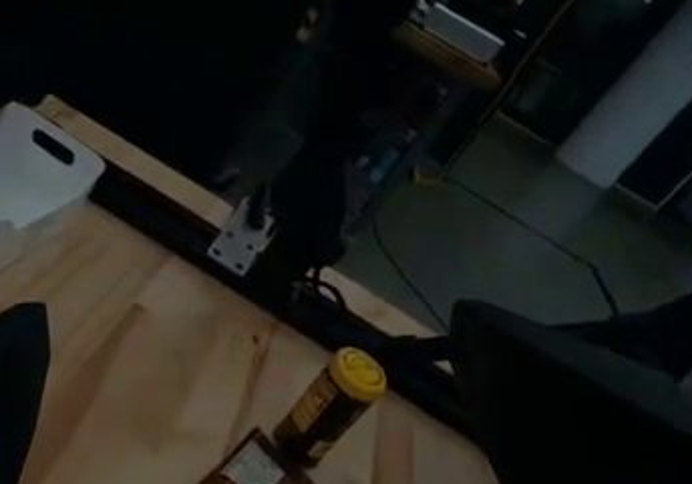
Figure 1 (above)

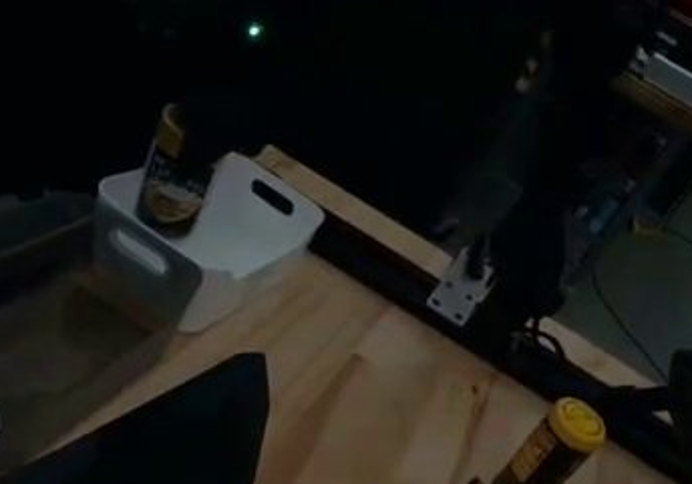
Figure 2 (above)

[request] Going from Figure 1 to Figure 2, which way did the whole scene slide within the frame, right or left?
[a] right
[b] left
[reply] a
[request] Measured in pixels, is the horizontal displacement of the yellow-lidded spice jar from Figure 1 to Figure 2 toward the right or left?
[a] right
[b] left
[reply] a
